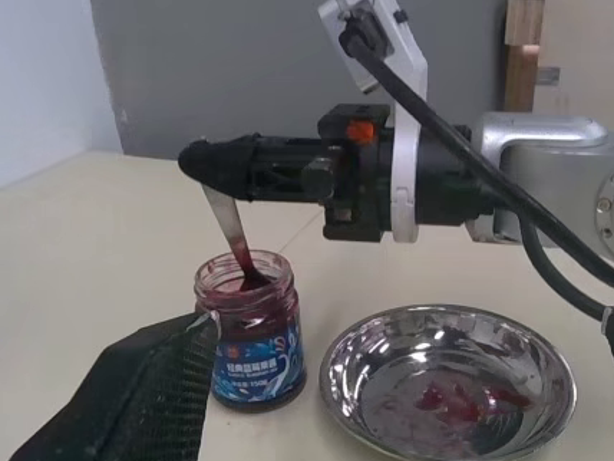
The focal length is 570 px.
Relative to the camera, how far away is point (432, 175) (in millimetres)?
237

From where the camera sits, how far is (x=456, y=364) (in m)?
0.334

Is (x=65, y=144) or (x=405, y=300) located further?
(x=65, y=144)

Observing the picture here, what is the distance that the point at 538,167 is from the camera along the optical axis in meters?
0.220

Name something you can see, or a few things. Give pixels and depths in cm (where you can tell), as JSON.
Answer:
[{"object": "round steel dish", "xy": [339, 369], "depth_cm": 32.5}, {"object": "spoon", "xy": [225, 230]}, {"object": "jam jar", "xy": [251, 331], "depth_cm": 29.6}]

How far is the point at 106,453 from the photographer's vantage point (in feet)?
0.200

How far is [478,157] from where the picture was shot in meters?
0.200

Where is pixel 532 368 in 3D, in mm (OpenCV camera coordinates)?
(131, 80, 313)

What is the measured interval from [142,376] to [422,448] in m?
0.238

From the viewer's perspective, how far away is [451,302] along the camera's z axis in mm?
415

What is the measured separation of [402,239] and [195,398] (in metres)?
0.182

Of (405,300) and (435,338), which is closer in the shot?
(435,338)

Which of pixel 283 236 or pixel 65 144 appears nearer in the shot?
pixel 283 236

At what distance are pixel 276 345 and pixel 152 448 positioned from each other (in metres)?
0.236

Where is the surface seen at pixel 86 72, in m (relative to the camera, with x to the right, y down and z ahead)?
(-0.309, -0.222, 0.855)

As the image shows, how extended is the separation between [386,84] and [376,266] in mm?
269

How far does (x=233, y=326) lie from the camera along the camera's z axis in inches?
11.60

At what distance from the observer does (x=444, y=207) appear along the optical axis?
240mm
